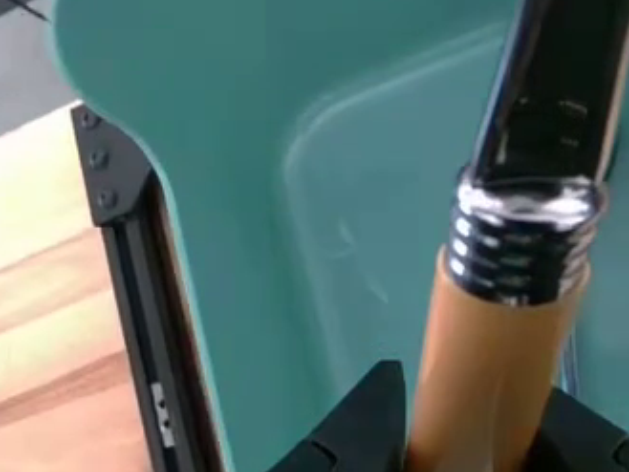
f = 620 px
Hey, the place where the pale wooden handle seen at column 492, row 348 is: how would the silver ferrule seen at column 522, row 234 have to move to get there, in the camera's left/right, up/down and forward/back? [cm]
left 0.2, down 1.2 and forward 0.8
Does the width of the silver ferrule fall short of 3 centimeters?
Yep
